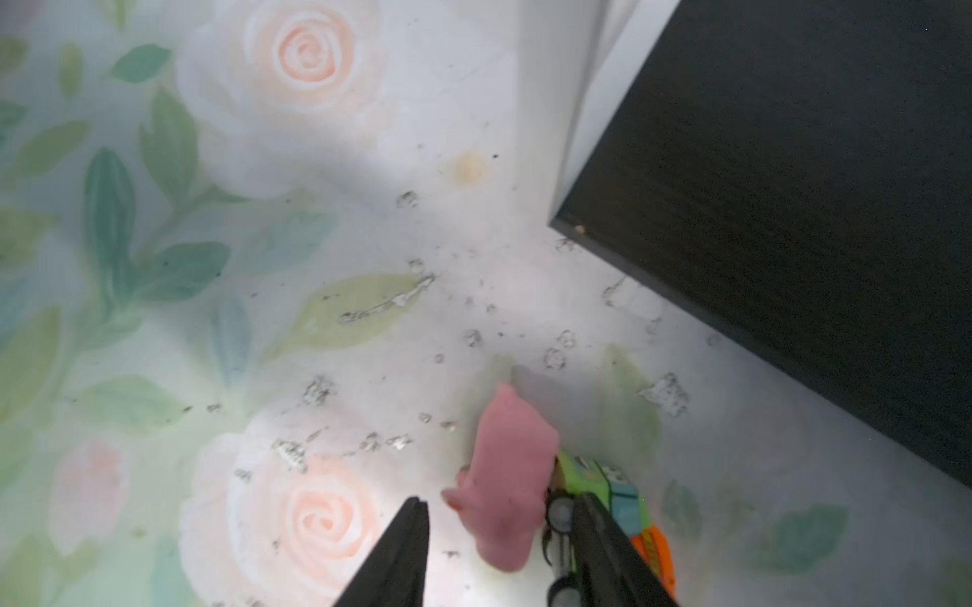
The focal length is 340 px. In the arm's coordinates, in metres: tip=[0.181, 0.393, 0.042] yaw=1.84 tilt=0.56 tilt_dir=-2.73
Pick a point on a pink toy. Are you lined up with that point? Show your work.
Pink toy: pixel (497, 498)
Going straight down, the gripper lands at: (493, 494)
Gap right in the image ≈ 0.002 m
Gap up in the image ≈ -0.001 m
Image right, in the arm's axes = (cos(yaw), sin(yaw)) = (cos(1.84), sin(1.84)) = (-0.266, 0.964)
Image up, in the arm's axes = (-sin(yaw), cos(yaw)) = (-0.964, -0.266)
Move = gap right × image right + gap up × image up = 0.002 × (-0.266, 0.964) + (-0.001) × (-0.964, -0.266) = (0.000, 0.002) m
Target = tip + move = (0.181, 0.393) + (0.000, 0.002) = (0.181, 0.395) m
Length of the move = √(0.000² + 0.002²) = 0.002 m
Lined up (within 0.02 m)? 0.002 < 0.02, so yes
